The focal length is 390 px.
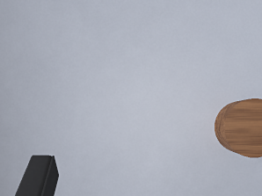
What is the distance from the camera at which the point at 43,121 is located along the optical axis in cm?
17.4

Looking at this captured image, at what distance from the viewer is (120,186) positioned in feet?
0.563

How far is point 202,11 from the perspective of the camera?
0.174 metres

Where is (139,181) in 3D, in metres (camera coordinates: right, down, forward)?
(0.004, 0.037, 0.171)

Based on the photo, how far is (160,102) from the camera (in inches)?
6.80

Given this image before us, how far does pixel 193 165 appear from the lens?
17.1cm

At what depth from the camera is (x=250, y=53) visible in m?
0.172

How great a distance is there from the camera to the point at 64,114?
0.174 meters

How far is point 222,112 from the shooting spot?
16.5 cm

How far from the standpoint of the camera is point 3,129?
175mm
